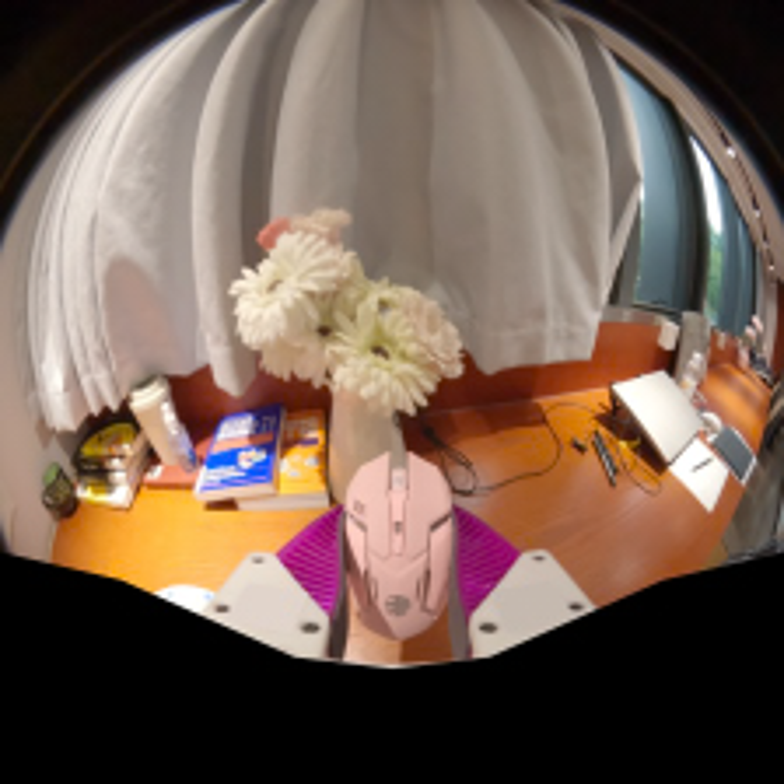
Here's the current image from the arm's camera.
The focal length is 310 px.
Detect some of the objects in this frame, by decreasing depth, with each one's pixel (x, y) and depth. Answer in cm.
1. yellow book: [302, 449]; 49.2 cm
2. blue book: [243, 456]; 44.8 cm
3. white bottle: [180, 442]; 41.5 cm
4. white vase: [358, 435]; 37.9 cm
5. white flower: [432, 327]; 29.2 cm
6. white flower: [379, 358]; 27.4 cm
7. pink flower: [274, 229]; 27.2 cm
8. white flower: [309, 355]; 26.7 cm
9. white flower: [274, 302]; 23.8 cm

